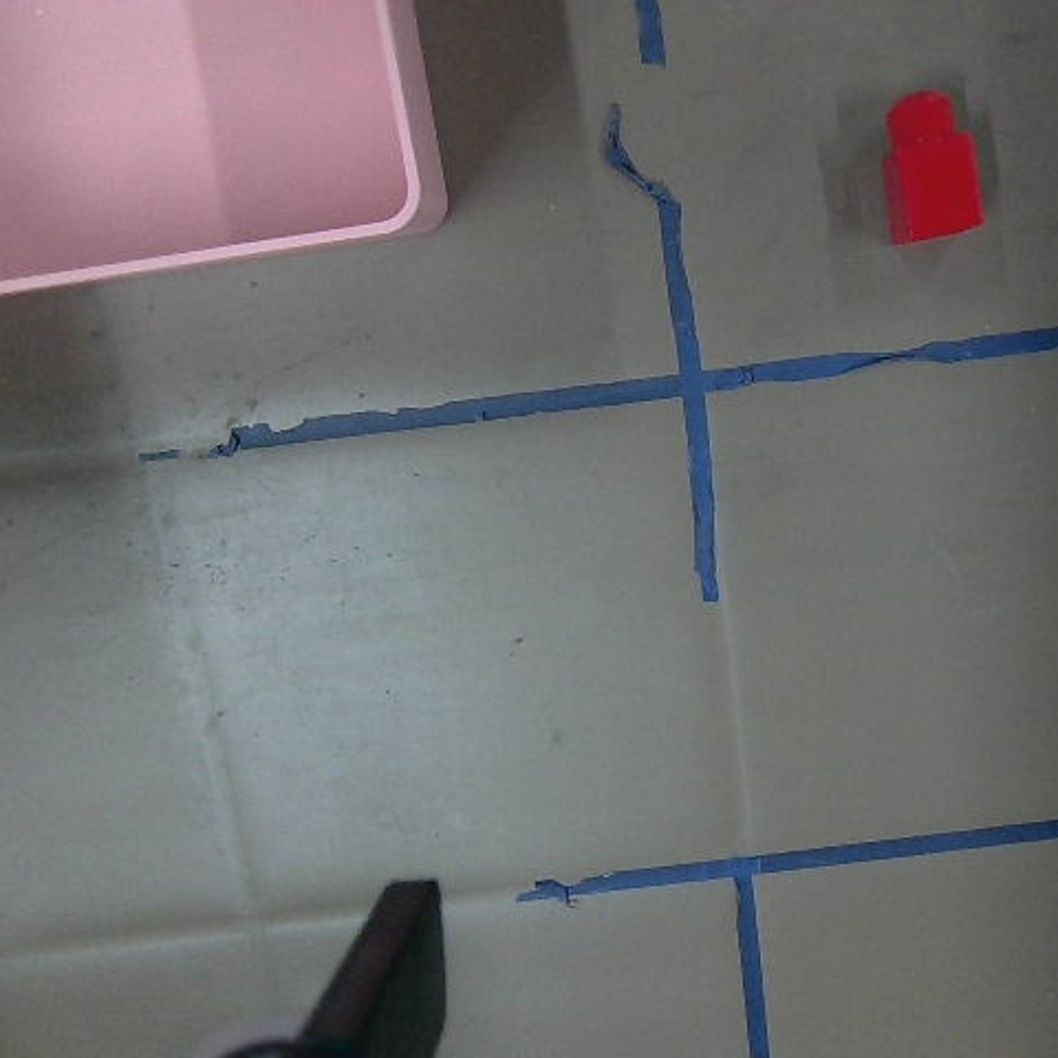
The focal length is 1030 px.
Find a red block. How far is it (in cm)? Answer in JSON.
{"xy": [929, 166], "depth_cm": 41.4}
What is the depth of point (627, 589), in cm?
48.0
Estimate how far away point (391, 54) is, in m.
0.336
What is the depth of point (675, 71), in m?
0.434
